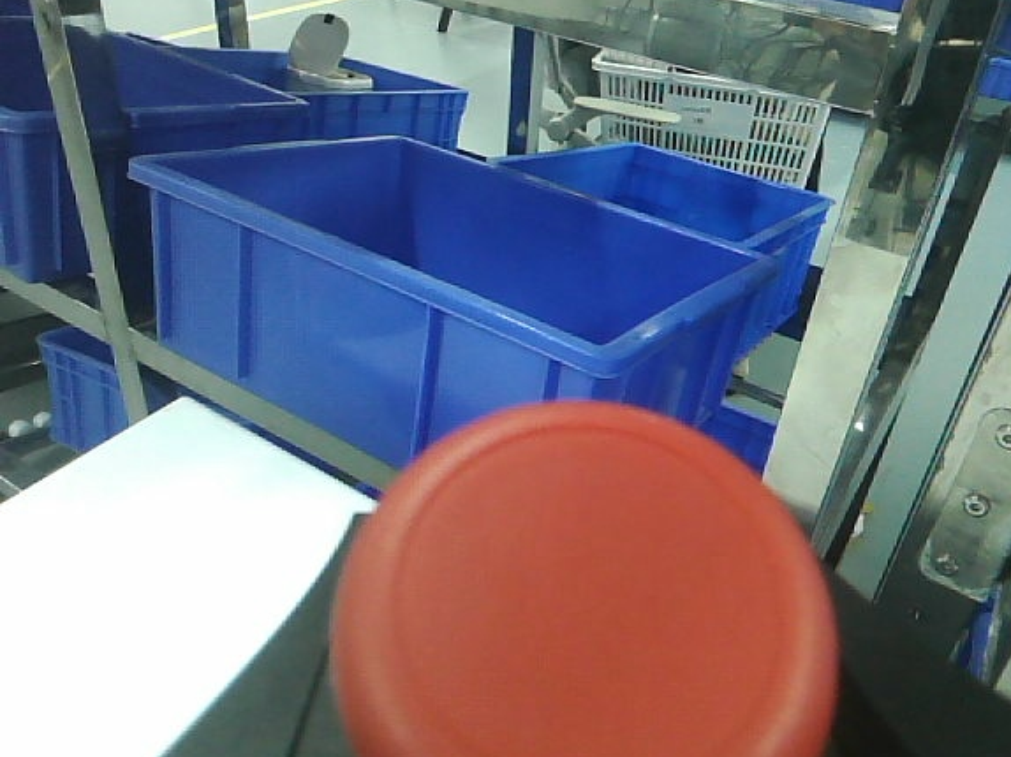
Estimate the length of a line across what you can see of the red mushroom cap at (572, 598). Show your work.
Real size ≈ 4.3 cm
Endpoints: (337, 598), (830, 598)
Size in pixels = 830 − 337 = 493 px
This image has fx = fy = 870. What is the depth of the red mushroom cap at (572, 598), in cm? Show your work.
Distance = focal length × real size ÷ size in pixels = 870 × 4.3 ÷ 493 = 7.6 cm
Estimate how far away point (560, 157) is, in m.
1.085
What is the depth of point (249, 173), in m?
0.811
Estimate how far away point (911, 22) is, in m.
0.366
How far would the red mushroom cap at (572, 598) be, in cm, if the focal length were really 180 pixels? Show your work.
Distance = focal length × real size ÷ size in pixels = 180 × 4.3 ÷ 493 = 1.6 cm
